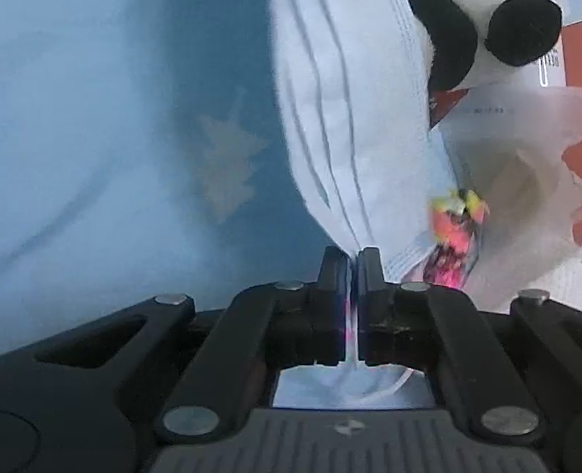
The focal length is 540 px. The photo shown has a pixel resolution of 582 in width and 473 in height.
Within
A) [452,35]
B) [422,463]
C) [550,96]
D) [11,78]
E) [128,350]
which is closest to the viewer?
[422,463]

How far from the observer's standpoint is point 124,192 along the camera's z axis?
0.171 metres

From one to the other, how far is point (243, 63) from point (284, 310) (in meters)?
0.127

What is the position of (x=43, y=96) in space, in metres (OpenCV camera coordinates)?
(-0.078, -0.040, 0.152)

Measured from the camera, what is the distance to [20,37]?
145 mm

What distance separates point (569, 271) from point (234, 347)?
0.226 metres

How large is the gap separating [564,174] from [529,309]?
19.6 centimetres

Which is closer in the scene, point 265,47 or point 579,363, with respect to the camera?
point 579,363

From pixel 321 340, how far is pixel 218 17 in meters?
0.141

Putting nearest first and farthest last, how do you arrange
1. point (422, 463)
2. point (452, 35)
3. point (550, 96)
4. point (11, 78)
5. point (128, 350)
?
point (422, 463), point (128, 350), point (11, 78), point (452, 35), point (550, 96)

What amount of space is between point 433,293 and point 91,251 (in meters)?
0.109

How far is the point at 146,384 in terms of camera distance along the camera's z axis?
0.258 feet

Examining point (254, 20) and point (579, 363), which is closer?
point (579, 363)

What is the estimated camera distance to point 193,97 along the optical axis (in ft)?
0.614

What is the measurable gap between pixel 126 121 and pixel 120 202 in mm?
27

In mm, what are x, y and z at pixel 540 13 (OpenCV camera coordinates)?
(98, -85, 182)

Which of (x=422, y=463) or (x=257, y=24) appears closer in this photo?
(x=422, y=463)

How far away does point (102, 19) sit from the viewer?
162 mm

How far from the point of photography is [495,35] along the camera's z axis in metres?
0.196

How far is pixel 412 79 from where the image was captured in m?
0.169

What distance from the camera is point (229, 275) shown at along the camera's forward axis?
0.199m

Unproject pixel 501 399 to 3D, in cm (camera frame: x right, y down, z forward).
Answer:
(2.7, 2.2, 6.5)

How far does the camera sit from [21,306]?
0.148m
